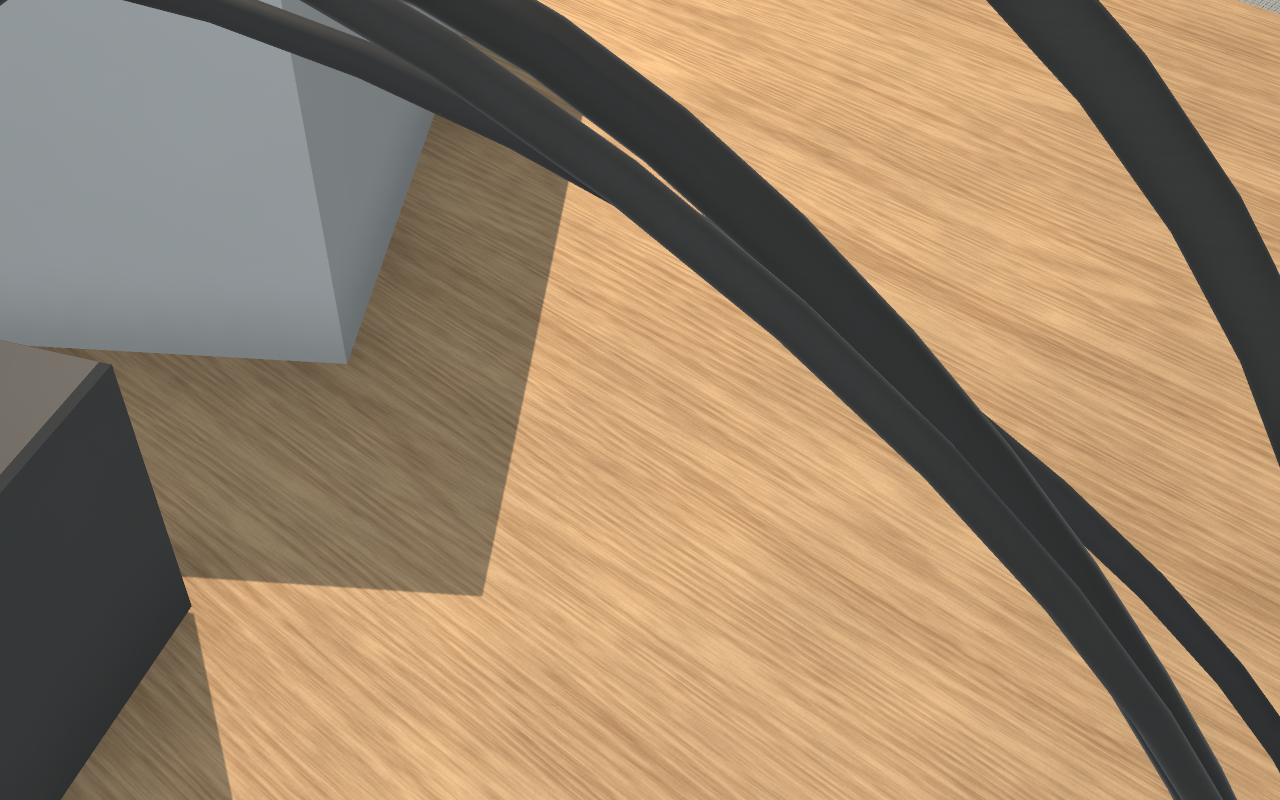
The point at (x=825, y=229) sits 23.3 in from the camera.
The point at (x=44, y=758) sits 15.1 in from the camera.
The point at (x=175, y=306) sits 20.4 in from the camera.
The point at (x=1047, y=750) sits 16.1 in from the camera.
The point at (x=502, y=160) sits 24.8 in from the camera.
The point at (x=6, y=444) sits 13.8 in from the camera.
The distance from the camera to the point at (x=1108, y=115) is 8.0 in.
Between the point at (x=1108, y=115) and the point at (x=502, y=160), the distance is 17.7 in.
